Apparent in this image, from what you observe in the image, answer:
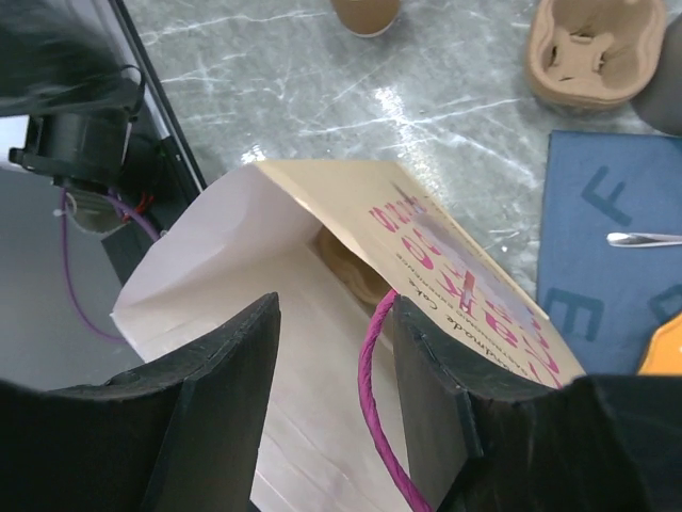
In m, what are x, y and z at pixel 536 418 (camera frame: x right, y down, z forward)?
(0.019, 0.017, 0.042)

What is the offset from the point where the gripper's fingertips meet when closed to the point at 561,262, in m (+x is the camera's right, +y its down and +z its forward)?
(0.215, -0.010, 0.262)

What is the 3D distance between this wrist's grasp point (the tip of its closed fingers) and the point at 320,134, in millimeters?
337

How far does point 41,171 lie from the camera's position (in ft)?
1.078

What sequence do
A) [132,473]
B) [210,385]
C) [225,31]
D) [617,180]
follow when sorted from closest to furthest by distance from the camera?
1. [132,473]
2. [210,385]
3. [617,180]
4. [225,31]

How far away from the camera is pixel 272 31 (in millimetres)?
462

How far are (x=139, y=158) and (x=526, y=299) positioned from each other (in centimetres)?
41.3

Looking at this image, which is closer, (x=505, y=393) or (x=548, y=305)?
(x=505, y=393)

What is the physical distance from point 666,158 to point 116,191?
55.6cm

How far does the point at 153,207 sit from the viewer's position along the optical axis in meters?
0.470

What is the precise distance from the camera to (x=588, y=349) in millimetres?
407

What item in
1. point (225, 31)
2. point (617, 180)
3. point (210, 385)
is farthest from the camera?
point (225, 31)

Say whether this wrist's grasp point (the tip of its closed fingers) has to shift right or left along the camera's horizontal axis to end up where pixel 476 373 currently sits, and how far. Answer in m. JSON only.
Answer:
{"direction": "right", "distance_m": 0.030}

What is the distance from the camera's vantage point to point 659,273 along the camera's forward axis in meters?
0.399

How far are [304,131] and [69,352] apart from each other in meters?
0.373

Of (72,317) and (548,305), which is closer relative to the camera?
(548,305)

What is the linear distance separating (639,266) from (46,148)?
0.536 meters

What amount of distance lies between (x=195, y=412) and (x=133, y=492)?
0.015m

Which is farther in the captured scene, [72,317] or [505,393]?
[72,317]

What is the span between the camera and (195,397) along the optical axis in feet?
0.234

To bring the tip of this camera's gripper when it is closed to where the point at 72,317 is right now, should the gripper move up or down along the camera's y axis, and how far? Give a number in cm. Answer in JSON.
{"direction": "down", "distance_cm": 5.6}

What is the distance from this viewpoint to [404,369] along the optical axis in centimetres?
11.6

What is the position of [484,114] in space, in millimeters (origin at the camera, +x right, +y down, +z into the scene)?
(139, -143, 429)

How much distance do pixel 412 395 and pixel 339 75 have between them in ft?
1.369

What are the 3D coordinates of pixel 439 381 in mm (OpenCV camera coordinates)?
(16, 23, 74)

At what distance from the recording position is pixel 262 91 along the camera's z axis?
0.462 meters

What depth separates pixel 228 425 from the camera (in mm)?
90
